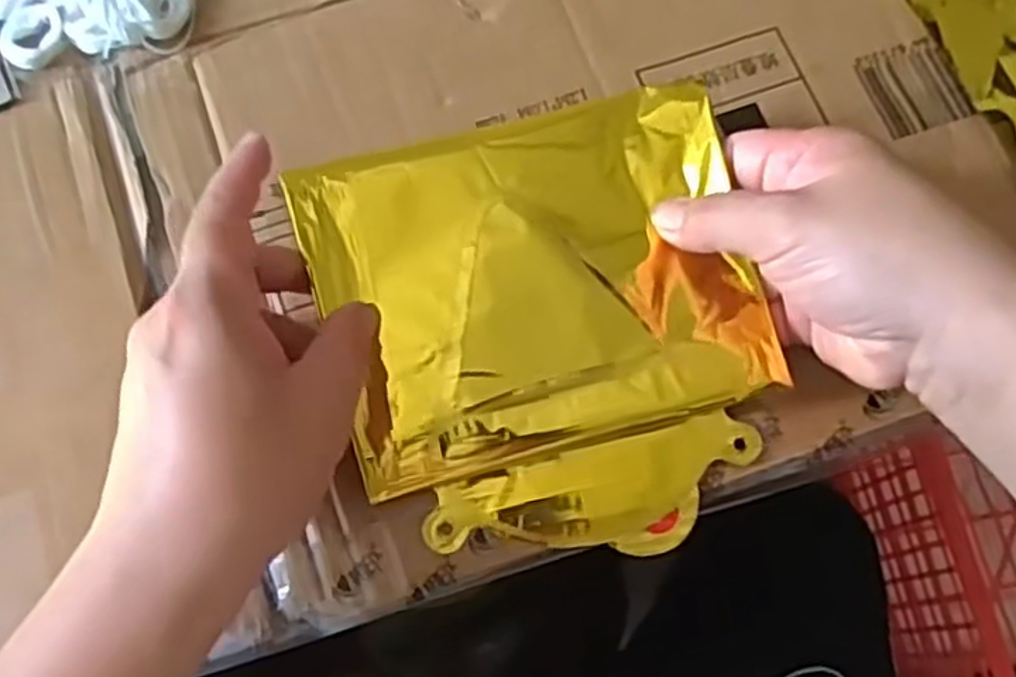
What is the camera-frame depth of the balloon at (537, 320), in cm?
32.9
